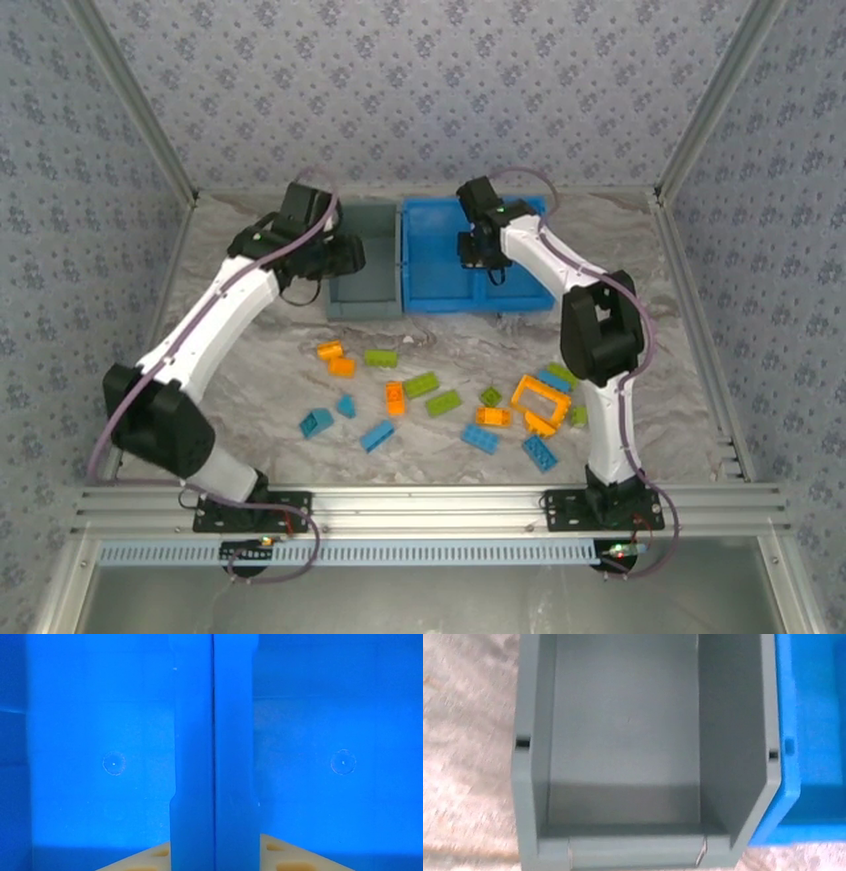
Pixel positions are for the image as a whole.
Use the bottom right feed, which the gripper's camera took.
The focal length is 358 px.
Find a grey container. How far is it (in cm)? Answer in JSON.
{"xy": [644, 853], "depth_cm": 24.1}
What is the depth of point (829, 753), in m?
0.365
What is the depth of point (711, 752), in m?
0.303
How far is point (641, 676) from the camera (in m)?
0.321
